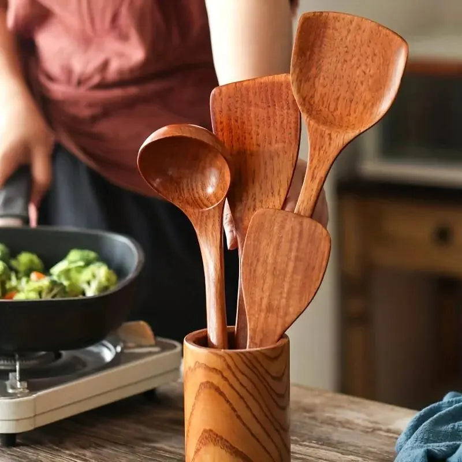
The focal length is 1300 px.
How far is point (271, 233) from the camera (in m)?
1.130
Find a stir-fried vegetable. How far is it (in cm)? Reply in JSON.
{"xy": [26, 264], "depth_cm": 151.9}
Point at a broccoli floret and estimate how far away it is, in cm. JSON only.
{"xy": [46, 288], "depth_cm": 140.2}
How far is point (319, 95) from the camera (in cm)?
114.7
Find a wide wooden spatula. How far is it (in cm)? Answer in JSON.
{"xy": [256, 152], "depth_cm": 116.8}
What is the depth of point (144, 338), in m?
1.502
